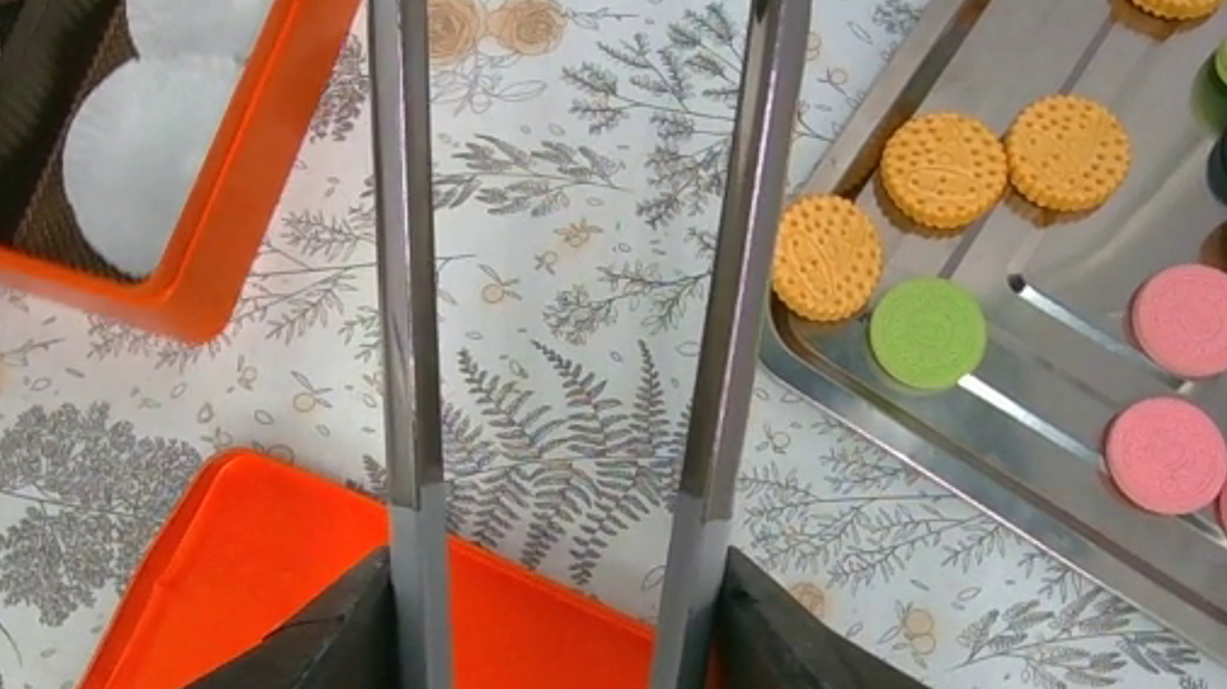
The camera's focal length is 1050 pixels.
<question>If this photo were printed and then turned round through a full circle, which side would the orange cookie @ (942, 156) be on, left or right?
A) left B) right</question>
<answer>B</answer>
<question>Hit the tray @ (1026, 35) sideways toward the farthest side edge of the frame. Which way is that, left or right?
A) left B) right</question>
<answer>A</answer>
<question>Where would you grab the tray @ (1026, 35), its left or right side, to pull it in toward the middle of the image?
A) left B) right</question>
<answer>A</answer>
